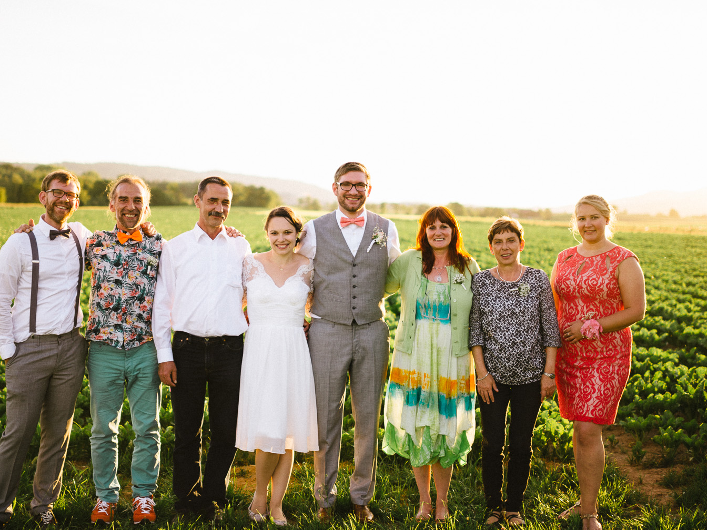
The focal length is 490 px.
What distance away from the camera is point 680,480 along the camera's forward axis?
531cm

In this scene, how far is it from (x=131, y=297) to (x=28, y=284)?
773 mm

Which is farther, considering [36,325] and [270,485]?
[270,485]

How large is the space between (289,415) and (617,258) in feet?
9.97

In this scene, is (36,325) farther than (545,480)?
No

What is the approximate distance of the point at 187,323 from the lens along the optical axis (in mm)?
4077

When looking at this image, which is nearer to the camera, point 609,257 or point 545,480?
point 609,257

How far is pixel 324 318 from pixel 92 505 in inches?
104

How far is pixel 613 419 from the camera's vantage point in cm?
424

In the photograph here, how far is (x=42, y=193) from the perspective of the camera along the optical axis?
384 cm

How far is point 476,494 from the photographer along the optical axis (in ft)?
15.9

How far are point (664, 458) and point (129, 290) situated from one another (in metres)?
5.87

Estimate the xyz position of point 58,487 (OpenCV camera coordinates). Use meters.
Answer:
(-2.51, 1.89, 4.04)

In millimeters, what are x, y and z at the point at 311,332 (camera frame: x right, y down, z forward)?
(-387, 602, 4397)

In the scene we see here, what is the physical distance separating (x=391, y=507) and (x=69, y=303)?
3297 mm

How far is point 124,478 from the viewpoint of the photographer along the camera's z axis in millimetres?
5043

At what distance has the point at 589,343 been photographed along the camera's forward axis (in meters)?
4.34

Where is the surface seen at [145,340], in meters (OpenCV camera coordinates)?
(-1.77, 0.65, 4.09)

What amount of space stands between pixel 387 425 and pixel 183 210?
3022 inches

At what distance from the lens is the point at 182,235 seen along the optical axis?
416 cm

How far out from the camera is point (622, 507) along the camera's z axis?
185 inches
